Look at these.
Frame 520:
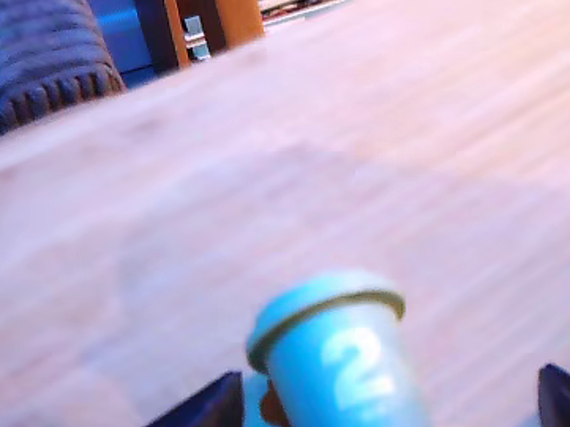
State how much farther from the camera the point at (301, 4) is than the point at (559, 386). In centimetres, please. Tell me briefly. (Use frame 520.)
Close to 114 centimeters.
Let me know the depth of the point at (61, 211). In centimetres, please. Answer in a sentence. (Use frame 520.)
It's roughly 22 centimeters from the lens.
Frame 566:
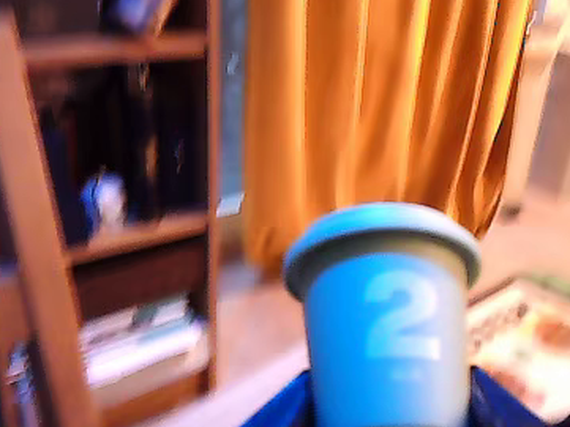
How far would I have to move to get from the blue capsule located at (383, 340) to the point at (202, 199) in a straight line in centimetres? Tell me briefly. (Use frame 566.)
~120 centimeters
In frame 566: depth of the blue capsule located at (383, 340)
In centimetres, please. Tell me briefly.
Close to 11 centimeters.
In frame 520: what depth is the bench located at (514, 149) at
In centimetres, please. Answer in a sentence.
The depth is 22 centimeters.
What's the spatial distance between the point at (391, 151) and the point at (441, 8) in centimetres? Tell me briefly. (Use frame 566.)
Just about 37 centimeters.
